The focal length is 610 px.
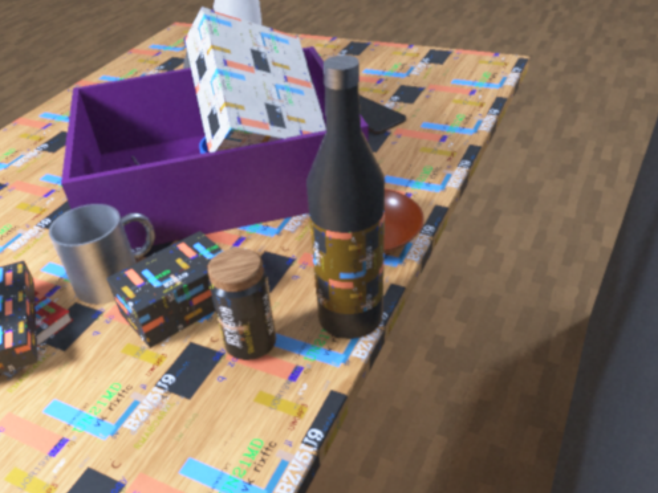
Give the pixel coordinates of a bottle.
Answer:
[346,212]

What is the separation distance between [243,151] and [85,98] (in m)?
0.36

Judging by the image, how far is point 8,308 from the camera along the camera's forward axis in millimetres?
678

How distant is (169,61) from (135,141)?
1.261 feet

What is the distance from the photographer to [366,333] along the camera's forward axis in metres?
0.68

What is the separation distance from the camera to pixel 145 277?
0.69 metres

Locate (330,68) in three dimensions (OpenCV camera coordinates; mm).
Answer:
(1, -147, 518)

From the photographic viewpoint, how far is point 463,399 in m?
1.38

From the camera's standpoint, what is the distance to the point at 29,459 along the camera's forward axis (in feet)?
1.89

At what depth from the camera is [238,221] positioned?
854mm

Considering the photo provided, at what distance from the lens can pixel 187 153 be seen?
3.381 feet

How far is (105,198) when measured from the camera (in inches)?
30.60

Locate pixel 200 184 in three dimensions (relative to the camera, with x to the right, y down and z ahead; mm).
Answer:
(-170, -81, 804)
